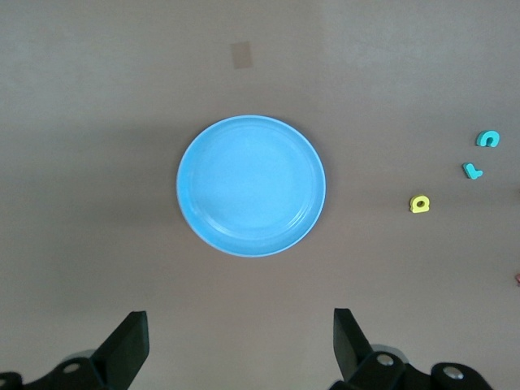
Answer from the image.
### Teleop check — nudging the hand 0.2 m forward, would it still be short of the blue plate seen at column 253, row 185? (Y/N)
Y.

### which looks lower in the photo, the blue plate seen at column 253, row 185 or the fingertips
The fingertips.

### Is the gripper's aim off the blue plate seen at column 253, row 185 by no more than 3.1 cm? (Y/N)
N.

